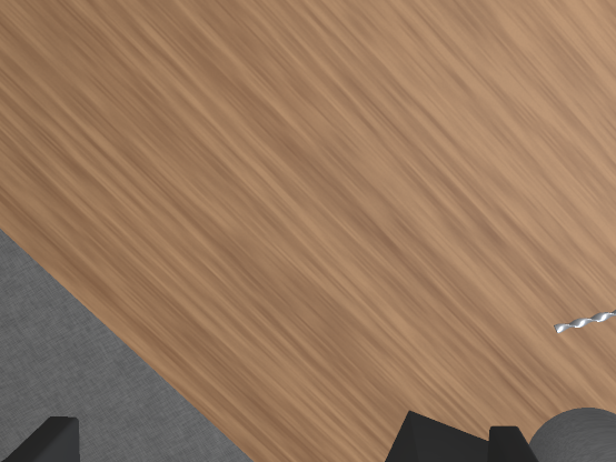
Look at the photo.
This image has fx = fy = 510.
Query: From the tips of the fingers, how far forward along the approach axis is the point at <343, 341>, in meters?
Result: 0.100 meters.
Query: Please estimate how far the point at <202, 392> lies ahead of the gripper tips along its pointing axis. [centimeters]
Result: 10.2 centimeters.
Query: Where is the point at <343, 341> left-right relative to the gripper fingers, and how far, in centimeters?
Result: Right by 1.2 centimeters.
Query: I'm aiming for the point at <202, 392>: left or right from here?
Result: Left.
